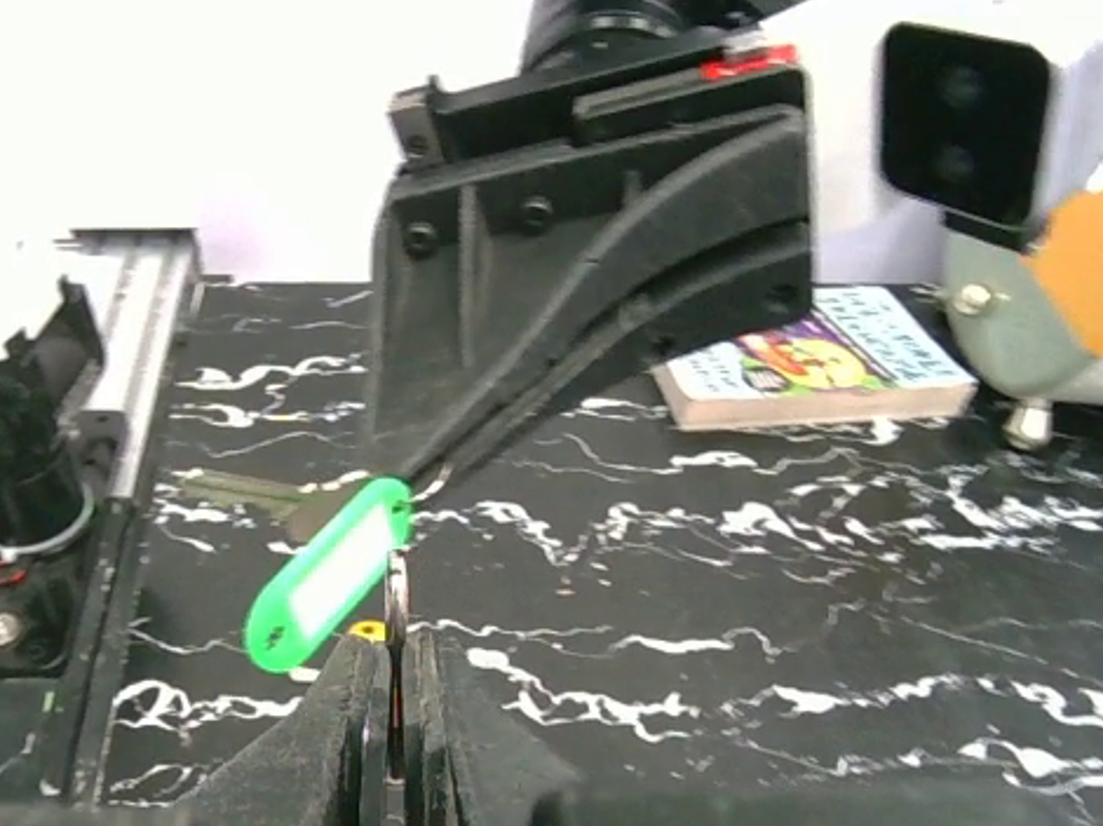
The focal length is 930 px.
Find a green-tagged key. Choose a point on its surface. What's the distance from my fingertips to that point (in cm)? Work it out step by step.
Where the fingertips would meet: at (371, 641), depth ≈ 14.9 cm
Green-tagged key: at (329, 576), depth ≈ 17.7 cm
Ahead = object depth − fingertip depth = 17.7 − 14.9 = 2.8 cm
Right of the fingertips ≈ -1.0 cm
Down from the fingertips ≈ -0.9 cm
Total distance = √(ahead² + right² + down²) = √(2.8² + (-1.0)² + (-0.9)²) = 3.1 cm
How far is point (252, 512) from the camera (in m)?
0.535
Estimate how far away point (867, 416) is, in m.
0.611
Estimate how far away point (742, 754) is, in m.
0.439
